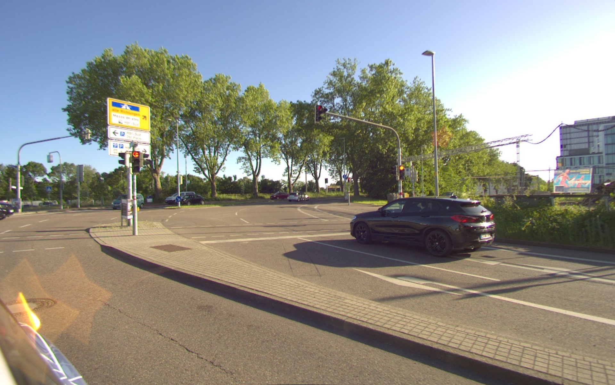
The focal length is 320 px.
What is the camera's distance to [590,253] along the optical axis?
27.5 ft

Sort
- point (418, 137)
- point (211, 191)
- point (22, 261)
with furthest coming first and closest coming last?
point (211, 191), point (418, 137), point (22, 261)

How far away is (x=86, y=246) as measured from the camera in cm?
955

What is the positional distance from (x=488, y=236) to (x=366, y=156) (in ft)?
131

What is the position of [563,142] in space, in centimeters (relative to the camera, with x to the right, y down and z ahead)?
(1876, -341, 2296)

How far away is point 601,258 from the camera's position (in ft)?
25.5

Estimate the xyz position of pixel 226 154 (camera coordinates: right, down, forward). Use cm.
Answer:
(-1396, -653, 5892)

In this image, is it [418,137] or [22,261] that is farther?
[418,137]

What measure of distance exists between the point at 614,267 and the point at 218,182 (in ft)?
233

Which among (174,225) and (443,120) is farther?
(443,120)

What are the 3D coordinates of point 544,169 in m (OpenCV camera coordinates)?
(9.19, -0.81, 12.17)

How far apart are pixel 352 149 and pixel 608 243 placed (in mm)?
37984

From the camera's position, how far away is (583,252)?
27.9ft

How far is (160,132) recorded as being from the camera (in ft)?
153

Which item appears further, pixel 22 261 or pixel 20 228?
pixel 20 228

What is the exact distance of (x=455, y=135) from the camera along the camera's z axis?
214ft

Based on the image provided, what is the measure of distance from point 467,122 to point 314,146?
105 ft

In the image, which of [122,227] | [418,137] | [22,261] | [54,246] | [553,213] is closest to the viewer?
[22,261]

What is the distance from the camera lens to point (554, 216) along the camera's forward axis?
1073 centimetres

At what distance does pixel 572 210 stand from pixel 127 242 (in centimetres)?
1456

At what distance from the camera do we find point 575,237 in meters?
9.42

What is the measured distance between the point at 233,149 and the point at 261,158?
29.3ft

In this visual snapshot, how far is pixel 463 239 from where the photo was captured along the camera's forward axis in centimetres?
773
